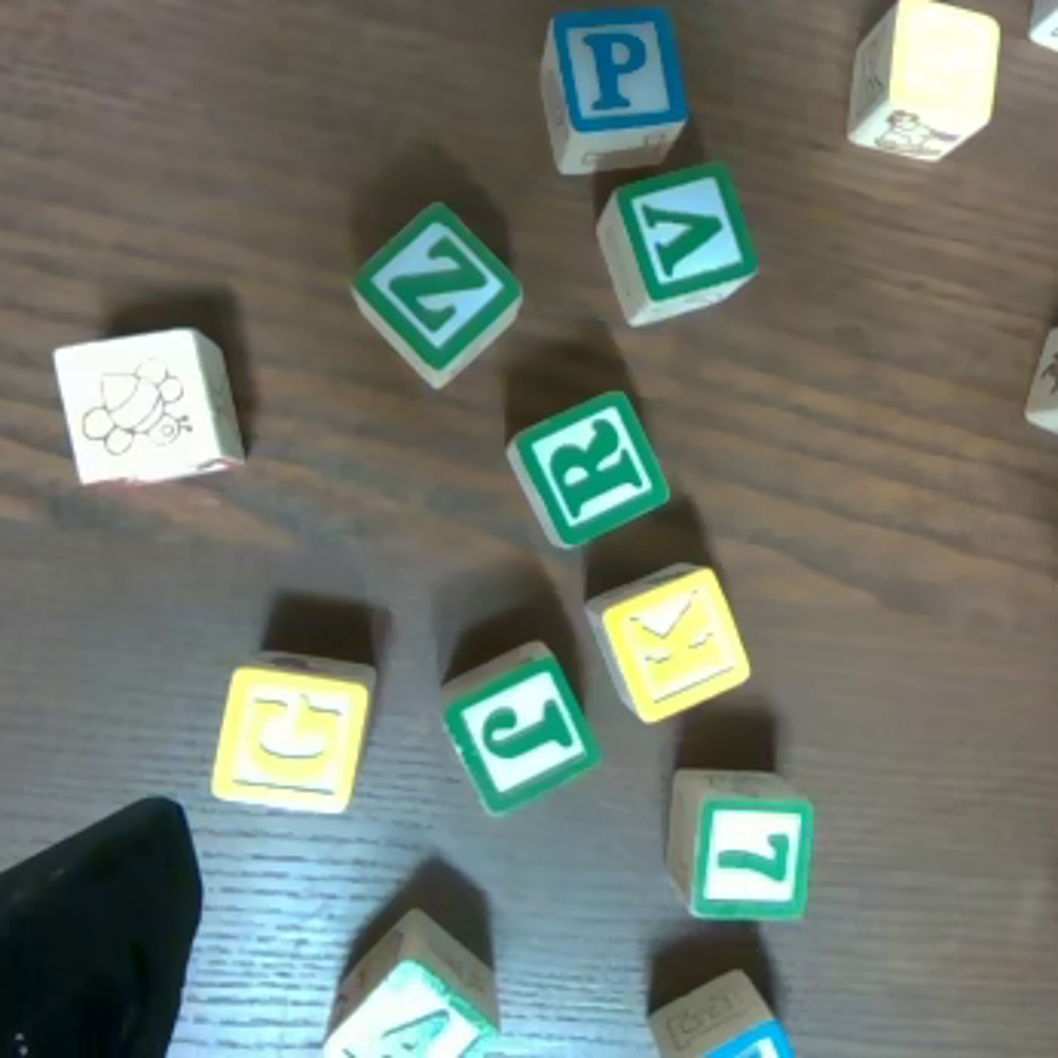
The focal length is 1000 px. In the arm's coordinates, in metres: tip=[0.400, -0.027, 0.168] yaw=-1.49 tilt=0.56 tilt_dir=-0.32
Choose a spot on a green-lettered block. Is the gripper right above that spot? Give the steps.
Green-lettered block: pixel (521, 735)
Going straight down, the gripper lands at: (518, 680)
Gap right in the picture ≈ 0.001 m
Gap up in the picture ≈ -0.013 m
Picture right, in the arm's axes = (cos(yaw), sin(yaw)) = (cos(-1.49), sin(-1.49)) = (0.081, -0.997)
Picture up, in the arm's axes = (-sin(yaw), cos(yaw)) = (0.997, 0.081)
Move = gap right × picture right + gap up × picture up = 0.001 × (0.081, -0.997) + (-0.013) × (0.997, 0.081) = (-0.013, -0.002) m
New position = tip + move = (0.400, -0.027) + (-0.013, -0.002) = (0.387, -0.029) m
Distance to move = √((-0.013)² + (-0.002)²) = 0.013 m
Lined up (within 0.02 m)? 0.013 < 0.02, so yes
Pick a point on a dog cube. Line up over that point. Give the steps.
Dog cube: pixel (610, 68)
Going straight down, the gripper lands at: (518, 680)
Gap right in the picture ≈ 0.019 m
Gap up in the picture ≈ 0.149 m
Picture right, in the arm's axes = (cos(yaw), sin(yaw)) = (cos(-1.49), sin(-1.49)) = (0.081, -0.997)
Picture up, in the arm's axes = (-sin(yaw), cos(yaw)) = (0.997, 0.081)
Move = gap right × picture right + gap up × picture up = 0.019 × (0.081, -0.997) + 0.149 × (0.997, 0.081) = (0.150, -0.007) m
New position = tip + move = (0.400, -0.027) + (0.150, -0.007) = (0.550, -0.034) m
Distance to move = √(0.150² + (-0.007)²) = 0.150 m
Lined up already (within 0.02 m)? 0.150 ≥ 0.02, so no
